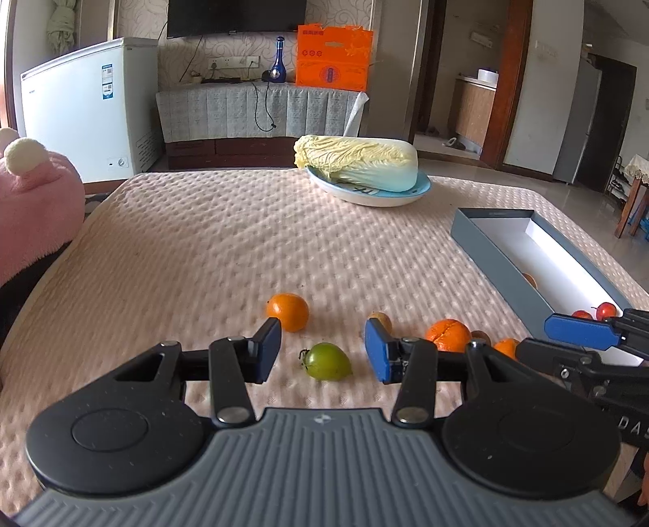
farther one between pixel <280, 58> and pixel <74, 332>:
pixel <280, 58>
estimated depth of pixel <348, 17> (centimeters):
158.0
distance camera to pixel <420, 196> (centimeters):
42.6
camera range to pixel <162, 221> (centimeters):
35.8
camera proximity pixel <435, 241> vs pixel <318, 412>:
pixel <318, 412>
